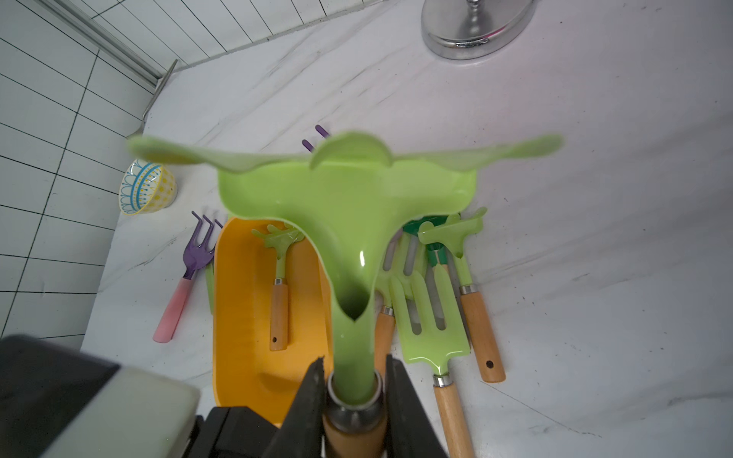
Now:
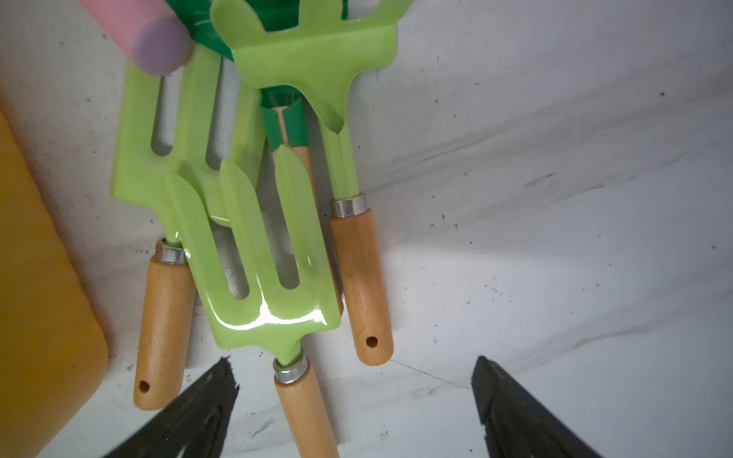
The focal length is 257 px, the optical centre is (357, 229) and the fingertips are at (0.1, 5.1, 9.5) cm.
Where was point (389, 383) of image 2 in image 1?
[510, 415]
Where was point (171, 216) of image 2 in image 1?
[389, 295]
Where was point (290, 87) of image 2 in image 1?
[439, 243]
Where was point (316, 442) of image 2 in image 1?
[461, 439]
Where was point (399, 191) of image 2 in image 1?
[495, 284]
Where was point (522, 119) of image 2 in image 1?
[557, 247]
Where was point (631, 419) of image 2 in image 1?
out of view
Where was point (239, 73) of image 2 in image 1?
[419, 239]
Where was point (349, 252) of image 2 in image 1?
[470, 311]
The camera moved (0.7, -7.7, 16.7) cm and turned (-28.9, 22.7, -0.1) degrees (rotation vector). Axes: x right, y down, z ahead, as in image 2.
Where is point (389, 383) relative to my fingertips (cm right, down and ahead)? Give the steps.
Match in image 1: (510, 415)
Lens distortion: small
With the camera's turn undone = (510, 415) rotated by (28.9, -22.7, 0.1) degrees = (378, 249)
Disparity in y = 249 − 383 = -134 px
Pixels from centre = 249 − 229 = 20 px
Depth = (focal length × move down − pixels from centre × move ahead) / disparity = (257 × (-7.7) − 20 × 16.7) / (-134) = (-1978.9 − 334) / (-134) = -2312.9 / (-134) = 17.3 cm
Right of the camera ≈ 2.2 cm
Down from the camera ≈ 9.7 cm
From the fingertips = (right, down, depth) − fingertips = (2.2, 9.7, 17.3) − (0.1, 5.1, 9.5) = (2.1, 4.6, 7.8) cm
Between the fingers? no
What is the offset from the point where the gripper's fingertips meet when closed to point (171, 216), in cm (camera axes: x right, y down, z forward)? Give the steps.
Match in image 1: (389, 295)
Lens distortion: small
With the camera's turn undone = (389, 295) rotated by (28.9, -22.7, 0.1) degrees = (283, 161)
Disparity in x = 283 − 171 = 112 px
Pixels from centre = 283 − 357 = -74 px
Depth = (focal length × move right − pixels from centre × move ahead) / disparity = (257 × 0.7 − (-74) × 16.7) / 112 = (179.9 − (-1235.8)) / 112 = 1415.7 / 112 = 12.6 cm
Right of the camera = (x − centre x) × depth / focal length = (171 − 357) × 12.6 / 257 = -9.1 cm
Down from the camera = (y − centre y) × depth / focal length = (216 − 229) × 12.6 / 257 = -0.6 cm
From the fingertips = (right, down, depth) − fingertips = (-9.1, -0.6, 12.6) − (0.1, 5.1, 9.5) = (-9.2, -5.7, 3.1) cm
Between the fingers? no
